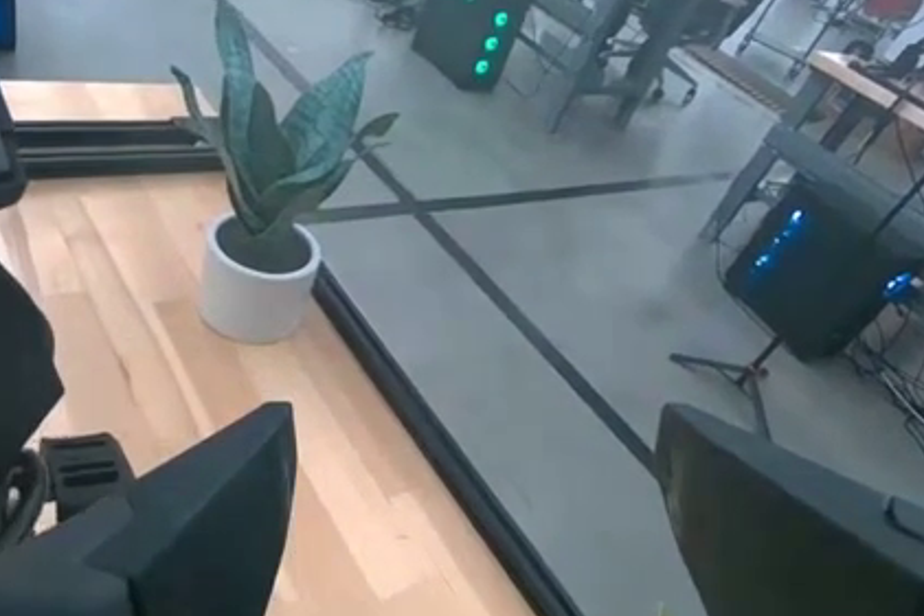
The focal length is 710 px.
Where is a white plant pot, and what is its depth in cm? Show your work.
Position in the image: (253, 305)
Edge pixels: (203, 271), (311, 292)
Span in pixels = √((311 - 203)² + (292 - 271)²) = 110 px
Real span ≈ 9.0 cm
Depth = focal length × real span / span in pixels = 710 × 9.0 / 110 = 58.1 cm
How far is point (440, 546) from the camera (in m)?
0.53
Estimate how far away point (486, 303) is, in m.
2.38
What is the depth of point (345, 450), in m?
0.56
